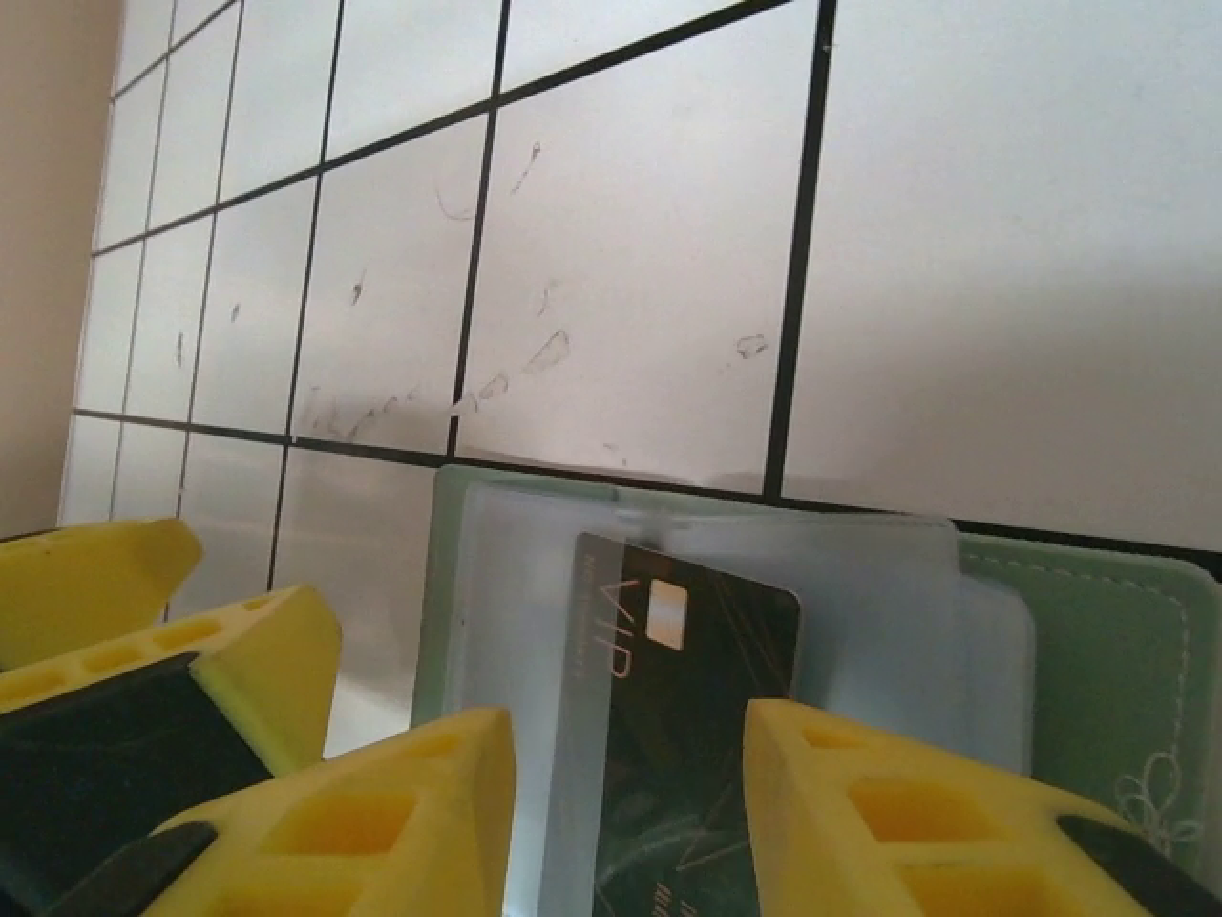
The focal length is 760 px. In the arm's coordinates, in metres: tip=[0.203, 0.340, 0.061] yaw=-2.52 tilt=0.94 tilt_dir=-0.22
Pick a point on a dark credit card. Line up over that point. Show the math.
Dark credit card: at (694, 639)
Spot straight below the gripper: (823, 701)
Gap right in the image ~ -0.017 m
Gap up in the image ~ 0.011 m
Image right, in the arm's axes = (cos(yaw), sin(yaw)) = (cos(-2.52), sin(-2.52)) = (-0.813, -0.582)
Image up, in the arm's axes = (-sin(yaw), cos(yaw)) = (0.582, -0.813)
Move = gap right * image right + gap up * image up = -0.017 * (-0.813, -0.582) + 0.011 * (0.582, -0.813) = (0.020, 0.001) m
Target = tip + move = (0.203, 0.340) + (0.020, 0.001) = (0.223, 0.341) m
Distance to move = sqrt(0.020**2 + 0.001**2) = 0.02002 m
Already lined up (within 0.02 m)? 0.02002 >= 0.02, so no
